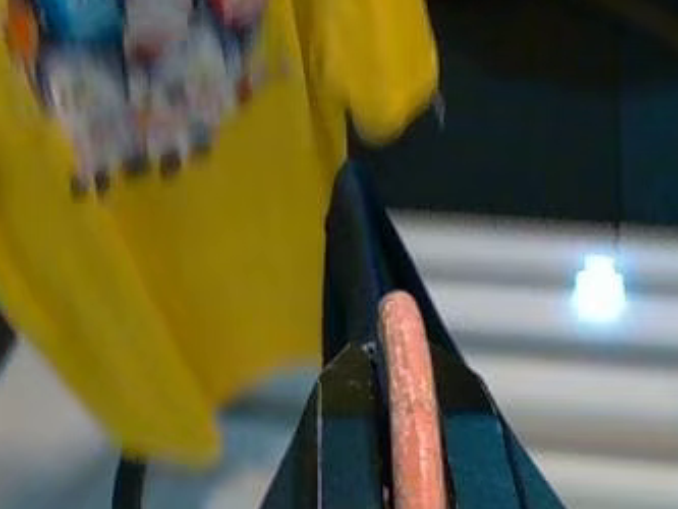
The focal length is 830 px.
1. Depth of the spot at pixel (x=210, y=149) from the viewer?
57.6 centimeters.
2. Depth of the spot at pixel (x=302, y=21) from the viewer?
54.7 centimeters.
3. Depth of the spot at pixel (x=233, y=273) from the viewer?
67.0 centimeters.
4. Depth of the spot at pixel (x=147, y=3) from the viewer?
48.5 centimeters.
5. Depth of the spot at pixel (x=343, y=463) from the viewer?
7.7 centimeters.
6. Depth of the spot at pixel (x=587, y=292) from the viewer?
104.7 centimeters.
